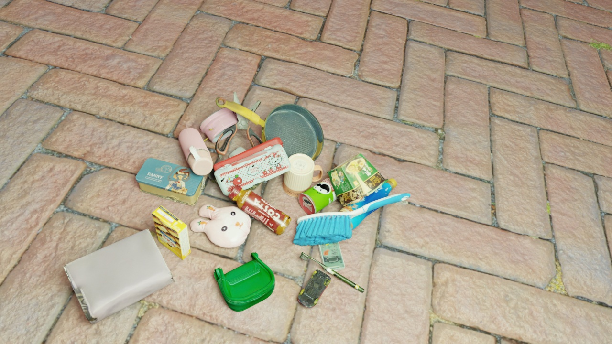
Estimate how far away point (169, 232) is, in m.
1.05
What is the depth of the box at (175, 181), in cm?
121.0
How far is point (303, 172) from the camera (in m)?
1.21
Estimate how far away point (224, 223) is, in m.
1.13
